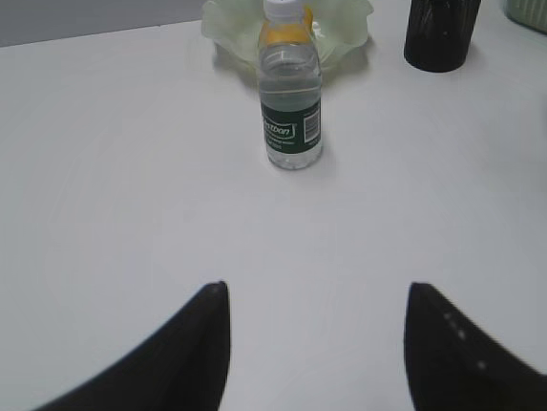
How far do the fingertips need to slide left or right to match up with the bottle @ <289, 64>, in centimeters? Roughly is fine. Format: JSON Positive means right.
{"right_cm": -2}
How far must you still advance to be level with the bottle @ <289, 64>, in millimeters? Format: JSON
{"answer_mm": 305}
